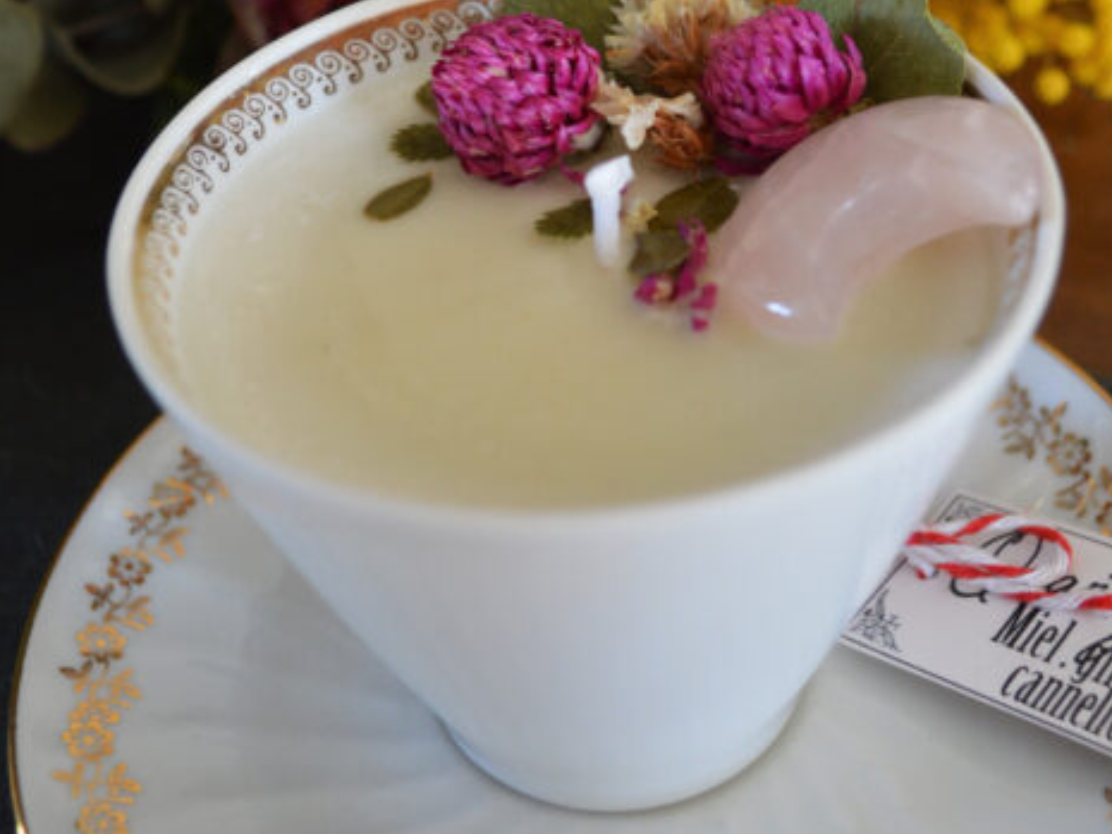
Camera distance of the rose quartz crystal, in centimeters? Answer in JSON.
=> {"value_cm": 29.2}
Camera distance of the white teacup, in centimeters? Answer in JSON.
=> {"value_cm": 26.8}
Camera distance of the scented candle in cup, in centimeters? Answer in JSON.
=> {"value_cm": 29.0}
